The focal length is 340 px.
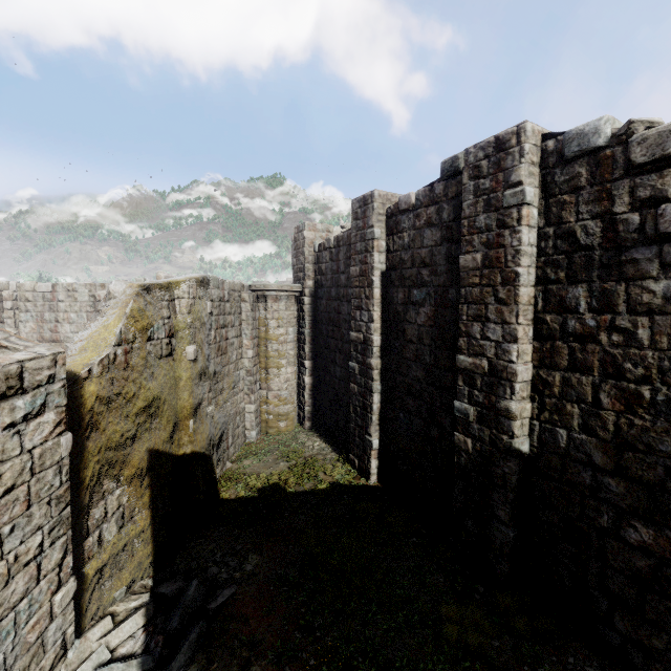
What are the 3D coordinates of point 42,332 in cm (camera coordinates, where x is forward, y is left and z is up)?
(1359, 1187, 11)

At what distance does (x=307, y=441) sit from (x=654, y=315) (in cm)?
1095

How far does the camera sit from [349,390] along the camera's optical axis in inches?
457

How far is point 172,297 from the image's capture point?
25.3ft

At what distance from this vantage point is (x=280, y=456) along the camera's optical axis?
12.0 metres

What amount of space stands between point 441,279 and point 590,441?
13.6 feet

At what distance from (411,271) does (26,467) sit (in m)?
7.93

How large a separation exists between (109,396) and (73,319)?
10.4 m

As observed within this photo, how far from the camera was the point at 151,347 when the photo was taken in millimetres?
6816

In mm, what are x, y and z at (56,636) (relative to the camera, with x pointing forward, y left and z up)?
(4570, 3806, -4106)

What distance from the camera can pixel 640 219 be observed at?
4566 mm

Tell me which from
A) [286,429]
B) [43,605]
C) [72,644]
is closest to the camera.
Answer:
[43,605]

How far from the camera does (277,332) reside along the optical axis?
13633 mm

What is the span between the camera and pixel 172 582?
6699mm

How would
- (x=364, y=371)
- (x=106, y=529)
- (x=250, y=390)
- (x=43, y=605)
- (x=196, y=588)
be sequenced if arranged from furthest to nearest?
(x=250, y=390) > (x=364, y=371) > (x=196, y=588) > (x=106, y=529) > (x=43, y=605)

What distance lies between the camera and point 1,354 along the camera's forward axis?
158 inches

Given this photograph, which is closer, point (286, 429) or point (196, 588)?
point (196, 588)

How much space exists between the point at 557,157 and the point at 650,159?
129 centimetres

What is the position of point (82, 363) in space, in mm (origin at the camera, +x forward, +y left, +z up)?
(5176, 3906, -429)

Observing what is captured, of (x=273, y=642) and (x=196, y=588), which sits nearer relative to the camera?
(x=273, y=642)

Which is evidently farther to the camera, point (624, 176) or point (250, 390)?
point (250, 390)

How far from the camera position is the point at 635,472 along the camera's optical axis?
4719 millimetres

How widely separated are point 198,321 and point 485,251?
22.2ft
